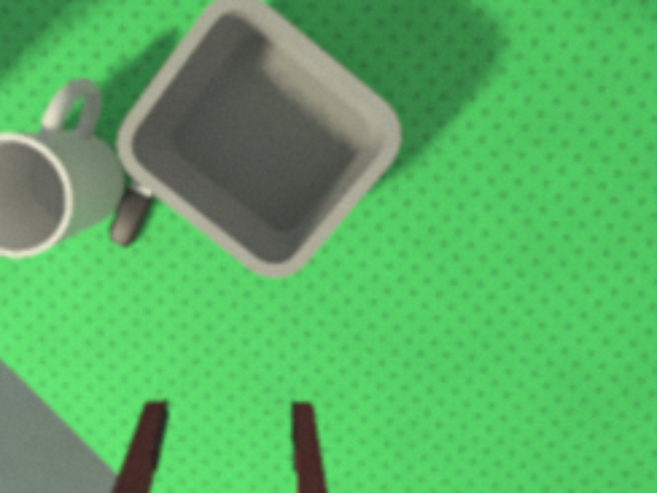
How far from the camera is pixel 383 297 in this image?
0.363 metres

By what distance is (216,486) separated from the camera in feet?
1.290

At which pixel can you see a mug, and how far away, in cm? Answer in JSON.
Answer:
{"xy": [28, 187], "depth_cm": 32.9}

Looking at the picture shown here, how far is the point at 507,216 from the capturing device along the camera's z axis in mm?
352

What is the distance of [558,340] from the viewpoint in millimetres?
374

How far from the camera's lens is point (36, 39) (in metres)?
0.314

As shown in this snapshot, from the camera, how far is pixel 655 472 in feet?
1.309

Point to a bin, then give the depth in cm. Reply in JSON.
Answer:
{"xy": [257, 136], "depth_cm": 33.1}

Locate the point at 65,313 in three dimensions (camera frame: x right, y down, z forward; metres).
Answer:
(-0.185, 0.046, 0.358)

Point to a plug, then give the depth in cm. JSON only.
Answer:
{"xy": [130, 214], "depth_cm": 33.3}

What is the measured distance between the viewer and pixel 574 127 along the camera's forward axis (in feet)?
1.116

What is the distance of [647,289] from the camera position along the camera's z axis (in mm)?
367
